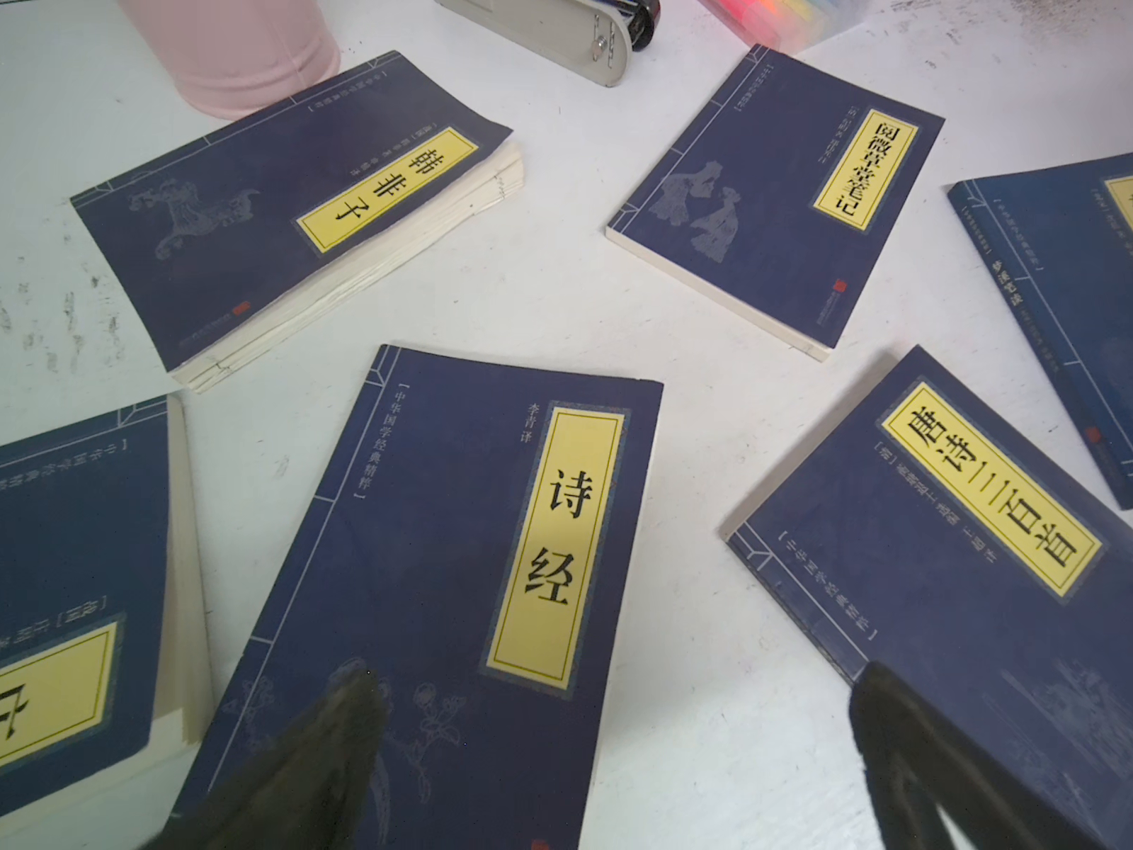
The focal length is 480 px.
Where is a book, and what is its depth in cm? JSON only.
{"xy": [762, 210], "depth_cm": 27.1}
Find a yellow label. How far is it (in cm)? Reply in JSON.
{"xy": [1054, 544], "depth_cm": 21.2}
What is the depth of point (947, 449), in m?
0.226
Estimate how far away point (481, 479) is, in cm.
19.2
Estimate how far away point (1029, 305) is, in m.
0.260
